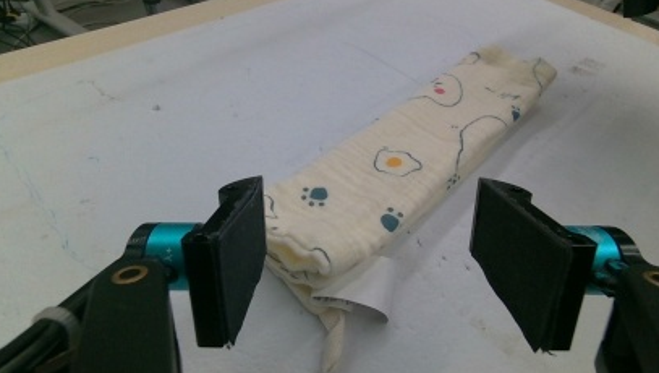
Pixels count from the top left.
Is the surface at 627,106 or the surface at 496,102 the nearer one?
Answer: Between the surface at 627,106 and the surface at 496,102, the one that comes first in depth is the surface at 496,102.
How far from the camera would you say the surface at 544,55 is?
Answer: The surface at 544,55 has a depth from the camera of 38.0cm.
Between the surface at 133,36 and the surface at 399,299, which is at greater depth?
Answer: Between the surface at 133,36 and the surface at 399,299, the object deeper in the scene is the surface at 133,36.
Is the distance from the camera to the surface at 486,125 smaller than the distance from the camera to the surface at 441,62?
Answer: yes
Please determine how far apart the surface at 627,106 and the surface at 496,102 are.
Answer: Measured point to point, the surface at 627,106 and the surface at 496,102 are 16.8cm apart.
